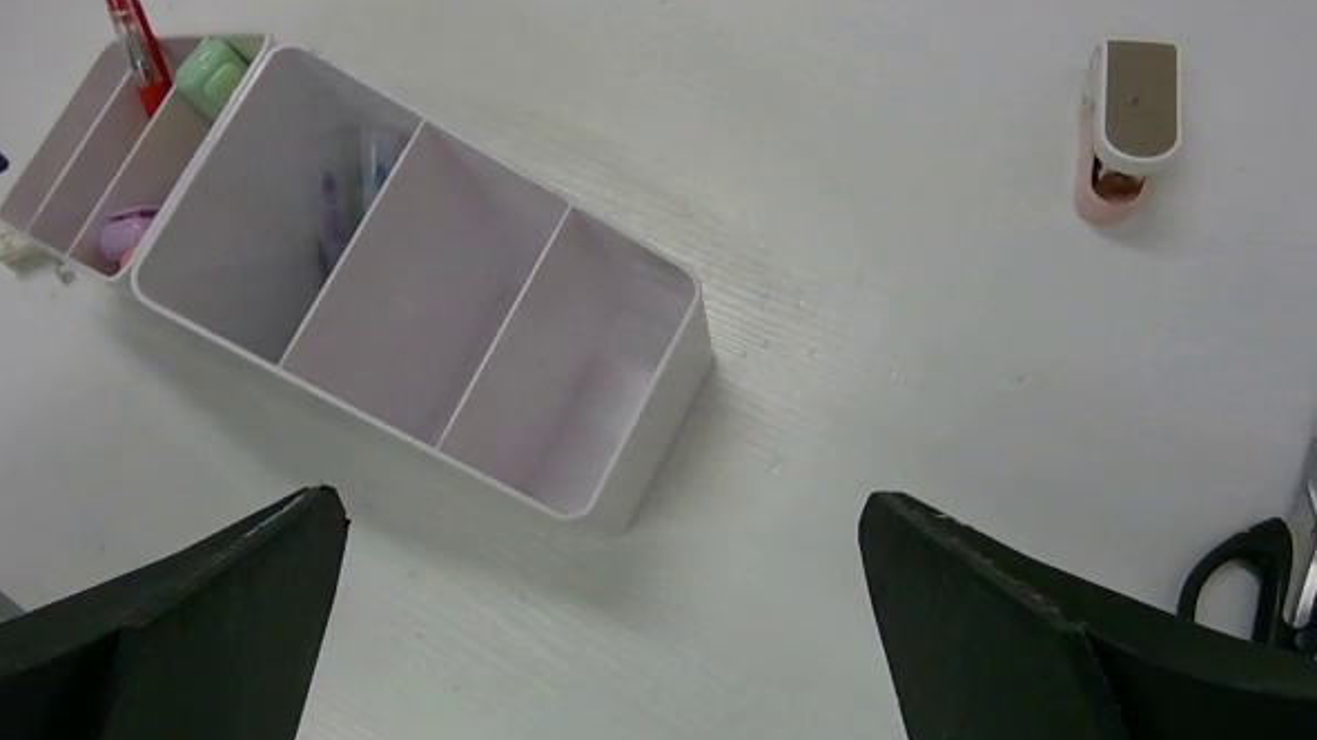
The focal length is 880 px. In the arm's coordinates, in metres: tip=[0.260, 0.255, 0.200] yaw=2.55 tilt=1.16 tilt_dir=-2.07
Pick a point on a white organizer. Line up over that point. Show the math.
White organizer: at (654, 431)
Going straight down, the gripper lands at: (707, 590)
Error right in the picture ≈ -0.014 m
Error up in the picture ≈ 0.053 m
Picture right, in the arm's axes = (cos(yaw), sin(yaw)) = (cos(2.55), sin(2.55)) = (-0.830, 0.558)
Picture up, in the arm's axes = (-sin(yaw), cos(yaw)) = (-0.558, -0.830)
Move = error right * picture right + error up * picture up = -0.014 * (-0.830, 0.558) + 0.053 * (-0.558, -0.830) = (-0.018, -0.052) m
Goal = tip + move = (0.260, 0.255) + (-0.018, -0.052) = (0.242, 0.203) m
Length of the move = sqrt((-0.018)^2 + (-0.052)^2) = 0.055 m
Lined up before moving (within 0.02 m)? 0.055 >= 0.02, so no
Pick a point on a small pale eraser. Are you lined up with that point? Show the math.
Small pale eraser: at (1124, 130)
Going straight down, the gripper lands at: (707, 590)
Error right in the picture ≈ 0.158 m
Error up in the picture ≈ 0.154 m
Picture right, in the arm's axes = (cos(yaw), sin(yaw)) = (cos(2.55), sin(2.55)) = (-0.830, 0.558)
Picture up, in the arm's axes = (-sin(yaw), cos(yaw)) = (-0.558, -0.830)
Move = error right * picture right + error up * picture up = 0.158 * (-0.830, 0.558) + 0.154 * (-0.558, -0.830) = (-0.217, -0.040) m
Goal = tip + move = (0.260, 0.255) + (-0.217, -0.040) = (0.043, 0.215) m
Length of the move = sqrt((-0.217)^2 + (-0.040)^2) = 0.221 m
Lined up (within 0.02 m)? 0.221 >= 0.02, so no
